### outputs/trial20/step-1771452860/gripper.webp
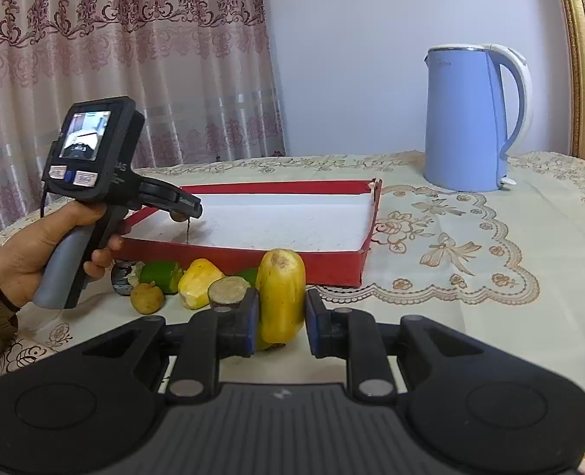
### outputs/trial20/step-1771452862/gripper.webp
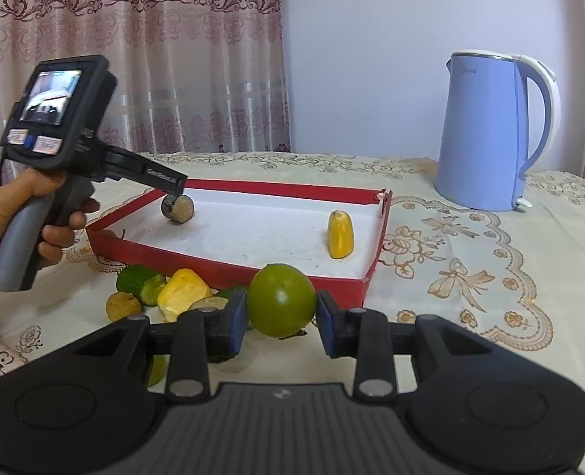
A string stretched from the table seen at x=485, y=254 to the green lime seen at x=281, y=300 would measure 11.1 inches.
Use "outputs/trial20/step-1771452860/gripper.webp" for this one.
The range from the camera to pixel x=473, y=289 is 9.8 inches.
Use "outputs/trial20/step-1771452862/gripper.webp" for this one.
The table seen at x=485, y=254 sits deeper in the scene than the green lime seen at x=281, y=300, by 7.1 inches.
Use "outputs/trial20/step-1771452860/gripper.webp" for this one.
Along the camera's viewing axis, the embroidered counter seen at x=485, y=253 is 11.5 inches out.
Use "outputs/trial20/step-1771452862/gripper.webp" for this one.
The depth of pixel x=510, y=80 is 13.1 inches.
